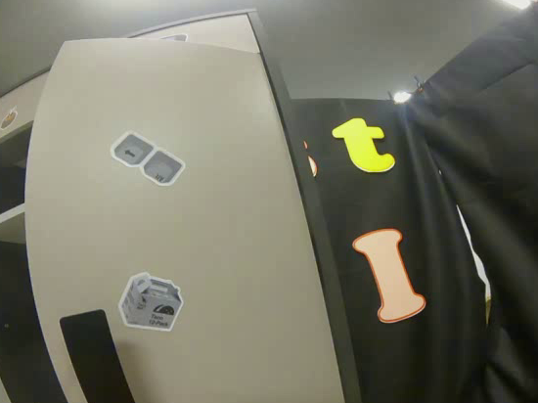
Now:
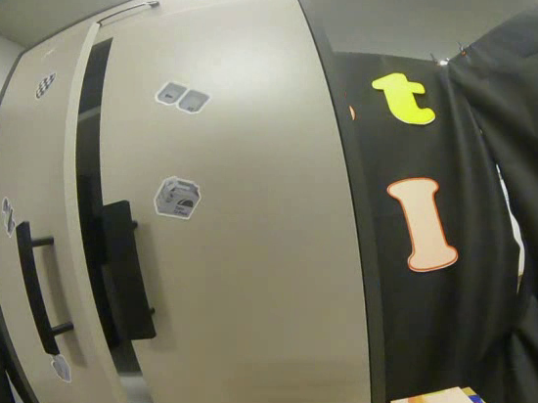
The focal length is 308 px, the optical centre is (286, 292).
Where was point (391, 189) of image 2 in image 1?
[357, 243]
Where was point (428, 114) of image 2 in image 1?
[388, 160]
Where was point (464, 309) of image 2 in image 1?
[436, 351]
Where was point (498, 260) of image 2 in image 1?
[465, 303]
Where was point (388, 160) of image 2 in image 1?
[351, 213]
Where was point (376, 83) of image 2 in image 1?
[336, 131]
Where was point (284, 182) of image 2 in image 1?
[259, 282]
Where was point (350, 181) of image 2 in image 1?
[324, 274]
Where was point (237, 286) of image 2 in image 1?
[222, 385]
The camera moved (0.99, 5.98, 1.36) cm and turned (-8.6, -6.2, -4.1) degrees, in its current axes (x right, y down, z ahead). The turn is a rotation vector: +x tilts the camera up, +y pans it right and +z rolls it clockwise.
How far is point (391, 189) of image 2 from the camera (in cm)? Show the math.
Same point in image 1: (357, 243)
Lens distortion: too large to triangulate
Depth by eye ≈ 80.5 cm
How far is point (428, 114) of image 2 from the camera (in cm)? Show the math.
Same point in image 1: (388, 160)
Lens distortion: too large to triangulate
Depth by eye ≈ 80.0 cm
